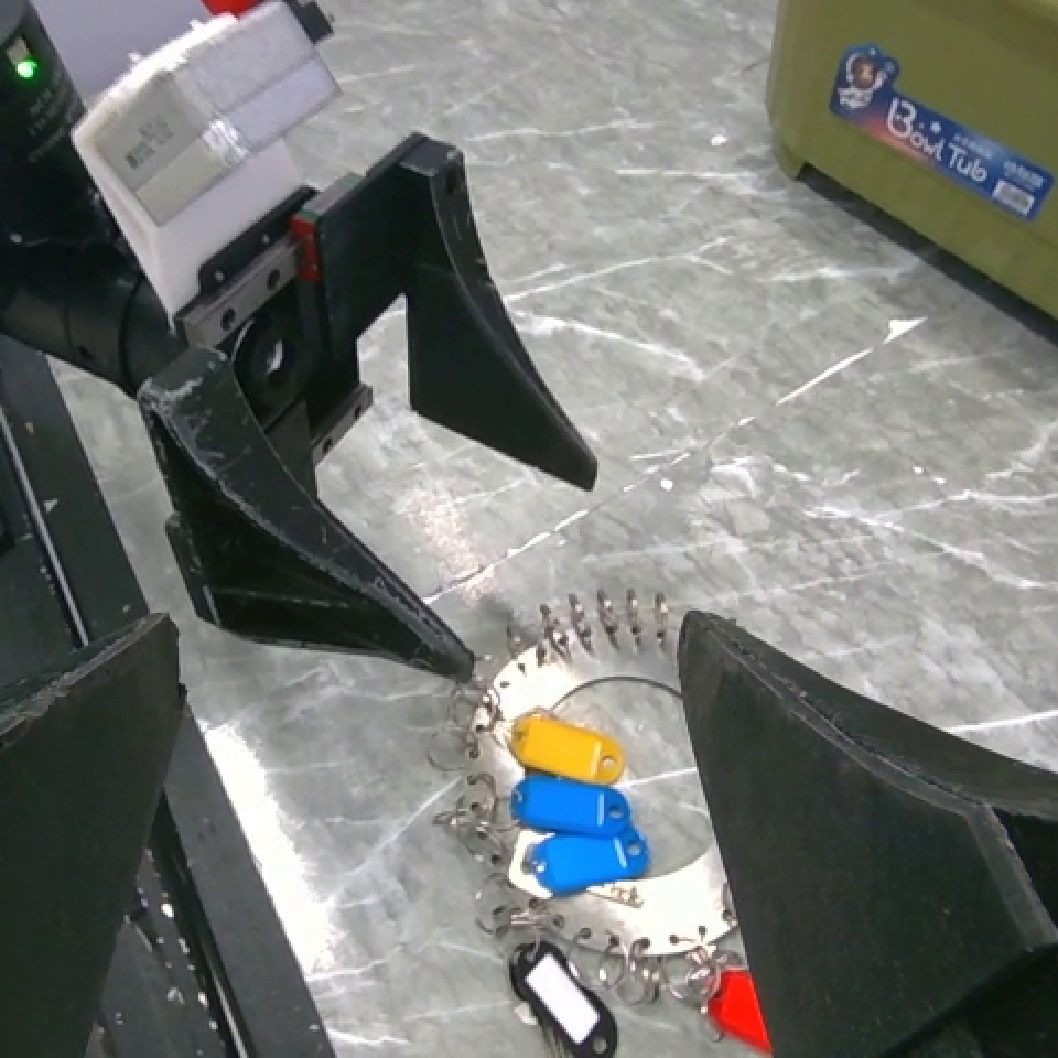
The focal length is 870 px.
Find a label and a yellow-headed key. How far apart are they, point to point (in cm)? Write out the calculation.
Label: at (869, 100), depth ~ 43.1 cm
Yellow-headed key: at (545, 743), depth ~ 37.1 cm
Gap in the image plane ~ 35.1 cm
Depth gap = 43.1 - 37.1 = 6.0 cm
Distance = sqrt(gap in the image plane**2 + depth gap**2) = sqrt(35.1**2 + 6.0**2) = 35.6 cm
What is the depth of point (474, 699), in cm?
39.3
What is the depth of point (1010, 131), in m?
0.38
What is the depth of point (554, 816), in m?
0.35
